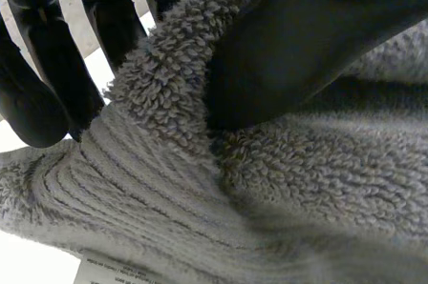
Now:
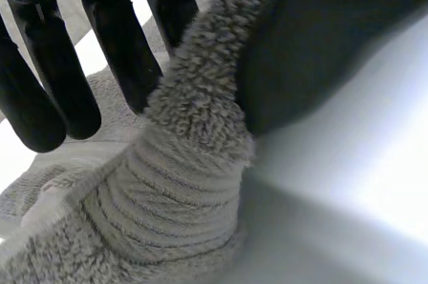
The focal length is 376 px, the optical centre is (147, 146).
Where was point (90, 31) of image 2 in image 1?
hidden
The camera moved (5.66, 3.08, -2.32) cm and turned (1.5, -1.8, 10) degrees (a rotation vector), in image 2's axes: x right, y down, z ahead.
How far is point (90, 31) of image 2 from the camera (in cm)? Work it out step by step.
In image 1: hidden, so can't triangulate
Estimated depth ≈ 68.9 cm
